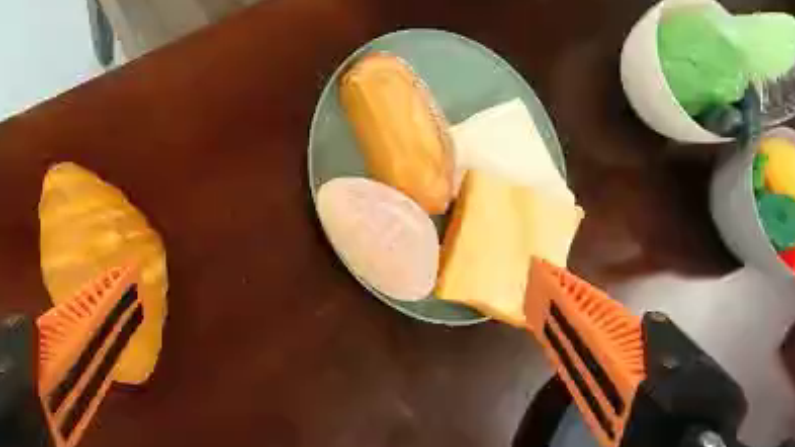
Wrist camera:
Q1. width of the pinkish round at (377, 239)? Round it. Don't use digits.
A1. seven centimetres

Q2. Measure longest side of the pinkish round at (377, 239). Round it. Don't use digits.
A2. eleven centimetres

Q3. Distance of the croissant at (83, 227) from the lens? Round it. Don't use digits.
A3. twenty-nine centimetres

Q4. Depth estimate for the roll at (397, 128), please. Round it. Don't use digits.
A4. thirty-six centimetres

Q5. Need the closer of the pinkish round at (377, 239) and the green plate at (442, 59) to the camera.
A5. the pinkish round

